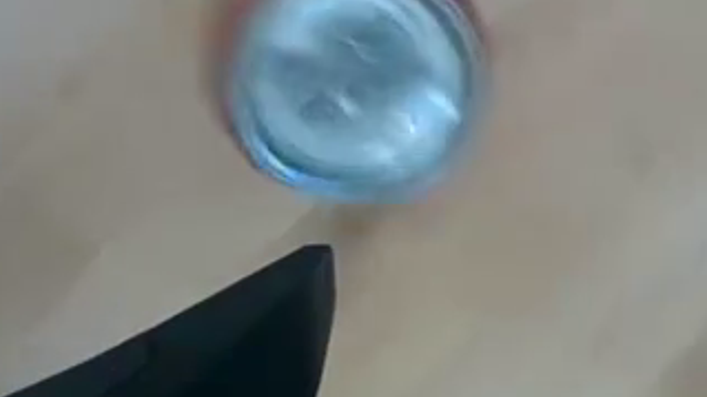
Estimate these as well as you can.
Which is the more faraway one, the spot at pixel (209,389) or the spot at pixel (306,140)? Reply in plain English.
Answer:
Probably the spot at pixel (306,140).
Can you tell how far the spot at pixel (355,293) is from the camera? Reply in plain English.
Answer:
Depth: 312 mm.
Is the spot at pixel (623,145) more distant from the camera than 700 mm? Reply YES or NO.
Answer:
NO.
Work out how far the spot at pixel (67,333) is from the camera's viewpoint. Reply in plain English.
Answer:
Roughly 307 mm from the viewpoint.
